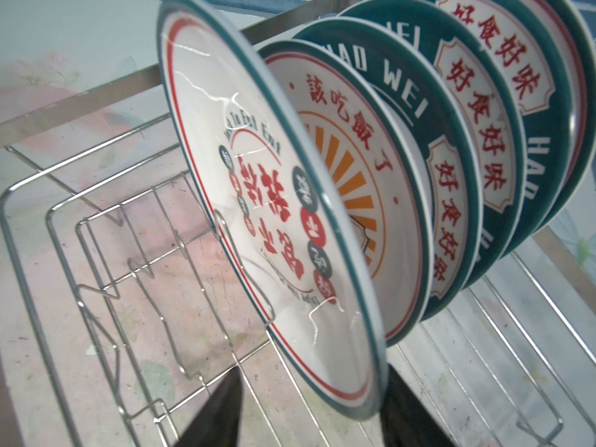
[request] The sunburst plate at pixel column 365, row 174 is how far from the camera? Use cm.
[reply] 11.5
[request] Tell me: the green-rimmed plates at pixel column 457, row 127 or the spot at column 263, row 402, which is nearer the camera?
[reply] green-rimmed plates at pixel column 457, row 127
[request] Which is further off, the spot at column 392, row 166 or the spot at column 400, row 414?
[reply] spot at column 392, row 166
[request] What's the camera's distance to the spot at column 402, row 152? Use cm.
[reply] 9.3
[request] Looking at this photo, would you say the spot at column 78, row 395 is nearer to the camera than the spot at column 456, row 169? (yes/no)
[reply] No.
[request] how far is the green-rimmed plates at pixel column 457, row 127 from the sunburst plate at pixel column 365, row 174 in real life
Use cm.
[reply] 3.8
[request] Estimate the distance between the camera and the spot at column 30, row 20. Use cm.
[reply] 32.8
